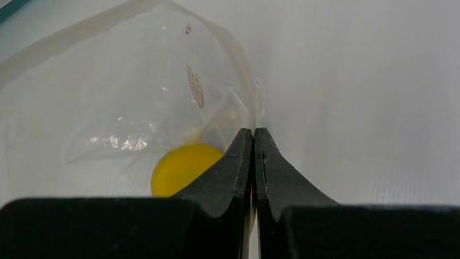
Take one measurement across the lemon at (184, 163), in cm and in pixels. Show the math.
Physical size: about 6.5 cm
Endpoints: (151, 190), (207, 145)
Apparent size = sqrt((207 - 151)^2 + (190 - 145)^2) = 72 px
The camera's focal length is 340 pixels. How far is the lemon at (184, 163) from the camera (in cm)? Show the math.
Depth = focal length * physical size / apparent size = 340 * 6.5 / 72 = 30.7 cm
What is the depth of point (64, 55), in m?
0.396
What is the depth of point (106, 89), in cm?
37.1
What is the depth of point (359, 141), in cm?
31.5
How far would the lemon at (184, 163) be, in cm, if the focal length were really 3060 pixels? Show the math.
Depth = focal length * physical size / apparent size = 3060 * 6.5 / 72 = 276.2 cm
